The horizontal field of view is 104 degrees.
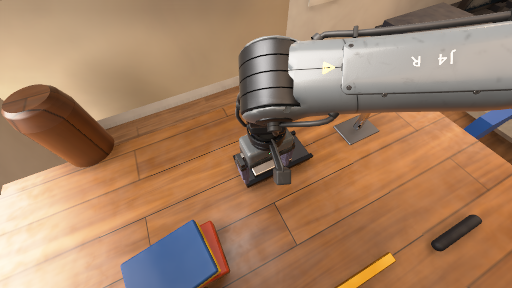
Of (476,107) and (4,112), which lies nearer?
(476,107)

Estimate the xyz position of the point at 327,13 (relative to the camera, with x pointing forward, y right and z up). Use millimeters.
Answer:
(2242, 798, 1456)

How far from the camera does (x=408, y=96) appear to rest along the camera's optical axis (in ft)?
0.54

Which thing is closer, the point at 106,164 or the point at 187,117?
the point at 106,164

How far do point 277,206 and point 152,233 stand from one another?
1.106ft

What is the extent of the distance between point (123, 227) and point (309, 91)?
59.7 centimetres

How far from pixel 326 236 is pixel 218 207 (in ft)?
0.96

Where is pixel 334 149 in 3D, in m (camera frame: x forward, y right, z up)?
(0.659, 0.257, -0.018)

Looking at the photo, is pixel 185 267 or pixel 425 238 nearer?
pixel 185 267

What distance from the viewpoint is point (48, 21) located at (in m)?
0.51

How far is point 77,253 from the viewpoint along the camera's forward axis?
0.50 meters

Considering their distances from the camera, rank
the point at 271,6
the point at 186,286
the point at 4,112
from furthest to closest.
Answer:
the point at 271,6, the point at 4,112, the point at 186,286

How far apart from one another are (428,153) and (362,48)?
2.204ft

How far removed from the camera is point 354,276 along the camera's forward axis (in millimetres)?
455

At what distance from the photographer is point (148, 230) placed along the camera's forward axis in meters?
0.53

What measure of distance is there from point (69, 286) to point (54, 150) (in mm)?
347

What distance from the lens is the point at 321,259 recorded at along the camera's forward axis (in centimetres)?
48.5

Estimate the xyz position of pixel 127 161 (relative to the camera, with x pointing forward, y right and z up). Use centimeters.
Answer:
(64.7, -41.4, -5.6)

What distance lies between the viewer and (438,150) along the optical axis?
25.57 inches

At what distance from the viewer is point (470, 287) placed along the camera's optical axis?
1.473 feet

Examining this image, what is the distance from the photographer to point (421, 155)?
64.0 centimetres

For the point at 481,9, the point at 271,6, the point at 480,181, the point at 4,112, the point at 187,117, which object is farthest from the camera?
the point at 481,9

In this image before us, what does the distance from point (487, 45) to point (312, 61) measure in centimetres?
12.0
